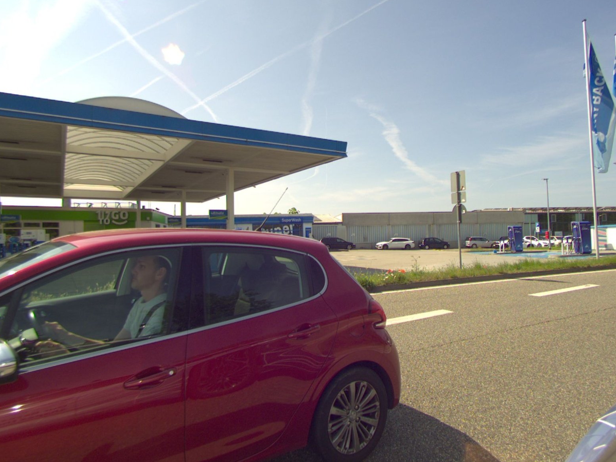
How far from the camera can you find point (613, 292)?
920 centimetres

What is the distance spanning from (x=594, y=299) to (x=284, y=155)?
12.6 metres

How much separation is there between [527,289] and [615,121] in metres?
13.0

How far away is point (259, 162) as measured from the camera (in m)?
19.1

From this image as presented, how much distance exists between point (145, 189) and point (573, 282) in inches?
978

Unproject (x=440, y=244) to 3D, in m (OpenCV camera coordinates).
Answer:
(16.27, 1.62, 49.55)

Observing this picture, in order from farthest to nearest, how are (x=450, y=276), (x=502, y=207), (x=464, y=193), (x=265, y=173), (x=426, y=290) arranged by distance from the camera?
(x=502, y=207)
(x=265, y=173)
(x=464, y=193)
(x=450, y=276)
(x=426, y=290)

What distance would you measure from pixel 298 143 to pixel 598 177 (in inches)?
498

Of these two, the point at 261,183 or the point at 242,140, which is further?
the point at 261,183

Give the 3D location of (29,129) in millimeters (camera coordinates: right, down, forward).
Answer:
(-9186, -3212, 12618)

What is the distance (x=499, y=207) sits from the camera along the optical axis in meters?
60.8

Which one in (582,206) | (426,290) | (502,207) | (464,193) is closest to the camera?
(426,290)

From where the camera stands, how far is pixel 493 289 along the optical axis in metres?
9.61

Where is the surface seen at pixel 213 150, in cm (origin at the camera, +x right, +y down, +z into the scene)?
(-398, -324, 1639)

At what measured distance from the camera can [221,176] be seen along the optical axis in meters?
22.8

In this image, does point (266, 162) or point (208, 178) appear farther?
point (208, 178)

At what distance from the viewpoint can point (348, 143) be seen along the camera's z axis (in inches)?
706

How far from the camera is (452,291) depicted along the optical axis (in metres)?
9.22

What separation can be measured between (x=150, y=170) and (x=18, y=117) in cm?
948

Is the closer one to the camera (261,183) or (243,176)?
(243,176)

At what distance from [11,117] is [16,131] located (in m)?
2.06

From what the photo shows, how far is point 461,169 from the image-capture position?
12.2 meters

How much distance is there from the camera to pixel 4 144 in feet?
47.2
